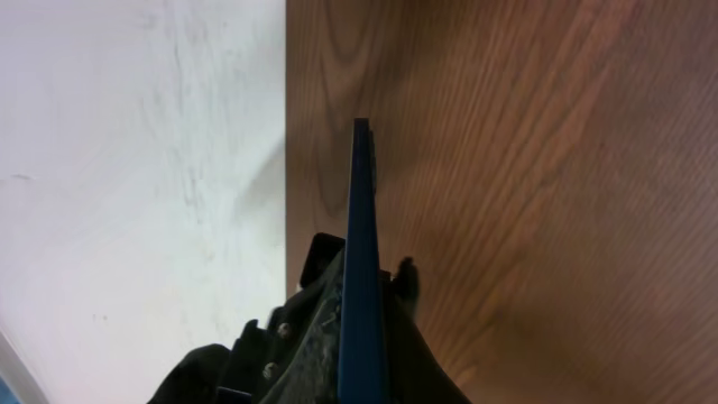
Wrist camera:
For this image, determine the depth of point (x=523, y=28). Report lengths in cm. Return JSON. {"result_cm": 27.6}
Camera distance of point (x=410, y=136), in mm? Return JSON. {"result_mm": 381}
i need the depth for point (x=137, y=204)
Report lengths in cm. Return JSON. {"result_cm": 39.3}
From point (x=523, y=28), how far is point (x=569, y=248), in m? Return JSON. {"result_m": 0.185}
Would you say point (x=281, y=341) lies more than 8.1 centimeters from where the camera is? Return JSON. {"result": true}
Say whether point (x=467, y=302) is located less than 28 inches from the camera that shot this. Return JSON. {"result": true}
